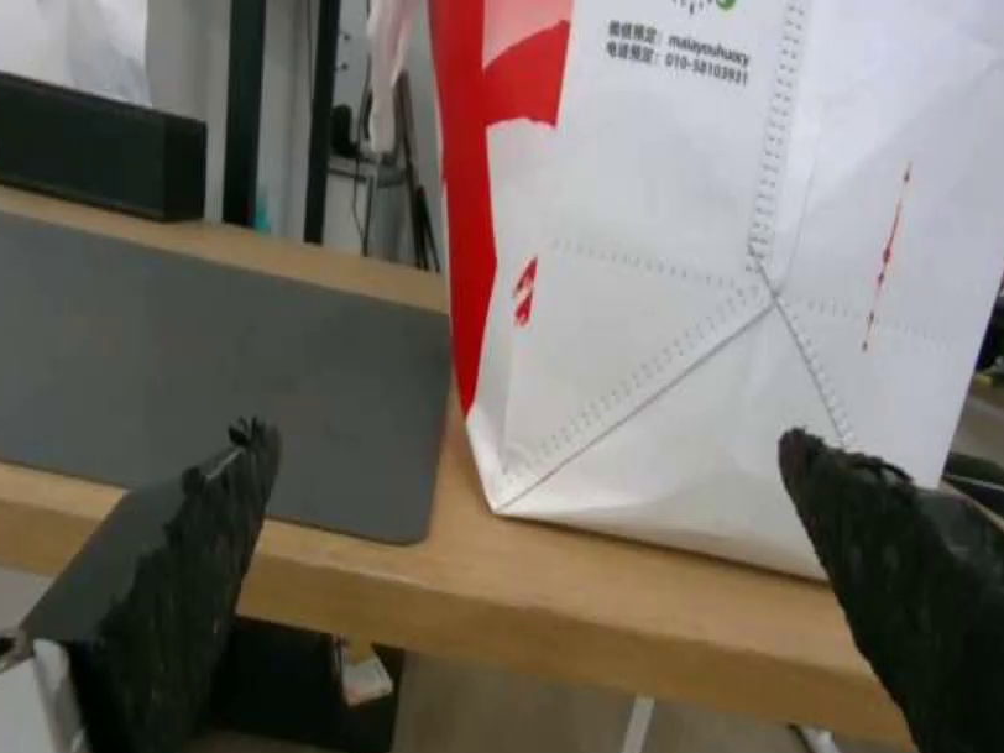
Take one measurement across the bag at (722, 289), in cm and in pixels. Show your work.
True size ≈ 24.0 cm
Edge pixels: (451, 289), (998, 289)
Size in pixels = 998 - 451 = 547 px
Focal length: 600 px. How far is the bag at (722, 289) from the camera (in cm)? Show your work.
Distance from the camera = focal length * true size / size in pixels = 600 * 24.0 / 547 = 26.3 cm
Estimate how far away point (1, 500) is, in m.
0.233
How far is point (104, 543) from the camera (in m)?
0.086
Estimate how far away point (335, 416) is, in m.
0.337
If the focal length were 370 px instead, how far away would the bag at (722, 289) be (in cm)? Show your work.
Distance from the camera = focal length * true size / size in pixels = 370 * 24.0 / 547 = 16.2 cm
